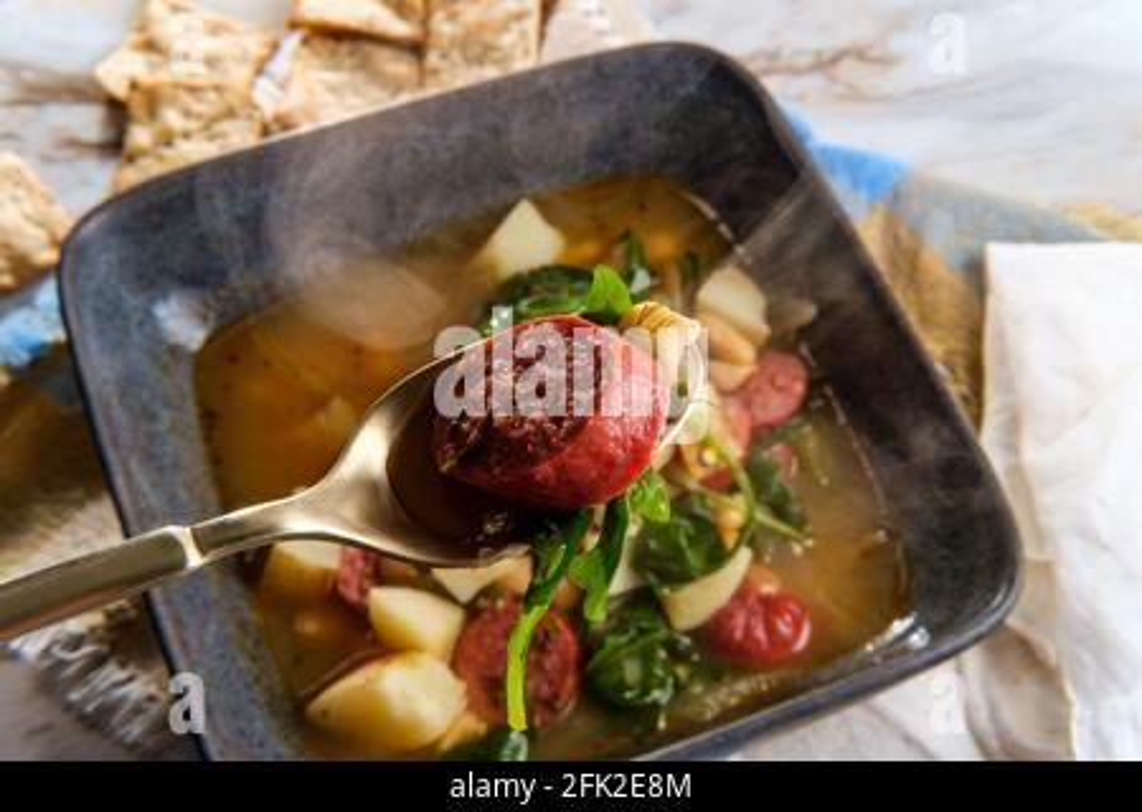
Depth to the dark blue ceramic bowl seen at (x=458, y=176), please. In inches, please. 15.2 in.
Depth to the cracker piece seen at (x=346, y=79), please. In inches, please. 16.3 in.
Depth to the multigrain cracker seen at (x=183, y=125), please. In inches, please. 15.7 in.
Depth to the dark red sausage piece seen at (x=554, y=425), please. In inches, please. 10.3 in.
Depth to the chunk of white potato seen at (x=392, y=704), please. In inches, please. 13.6 in.
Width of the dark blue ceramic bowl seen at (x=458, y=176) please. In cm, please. 17.9 cm.
